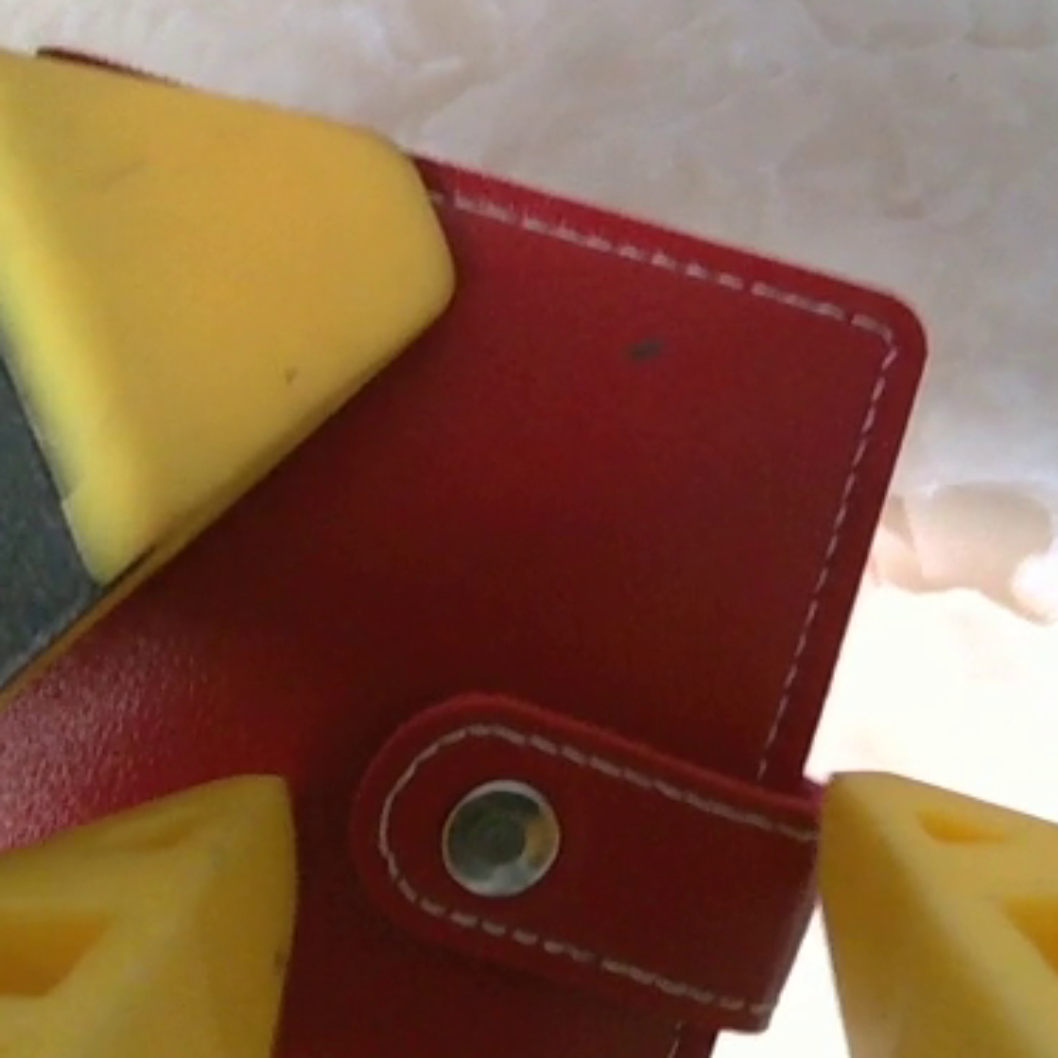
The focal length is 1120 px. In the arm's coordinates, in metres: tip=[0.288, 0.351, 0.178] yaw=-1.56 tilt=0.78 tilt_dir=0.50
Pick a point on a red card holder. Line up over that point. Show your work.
Red card holder: pixel (560, 565)
Where the gripper would land: (558, 828)
Error right in the image ~ 0.002 m
Error up in the image ~ 0.021 m
Image right, in the arm's axes = (cos(yaw), sin(yaw)) = (cos(-1.56), sin(-1.56)) = (0.011, -1.000)
Image up, in the arm's axes = (-sin(yaw), cos(yaw)) = (1.000, 0.011)
Move = error right * image right + error up * image up = 0.002 * (0.011, -1.000) + 0.021 * (1.000, 0.011) = (0.021, -0.002) m
Goal = tip + move = (0.288, 0.351) + (0.021, -0.002) = (0.309, 0.349) m
Distance to move = sqrt(0.021**2 + (-0.002)**2) = 0.021 m
Lined up before moving (within 0.02 m)? 0.021 >= 0.02, so no
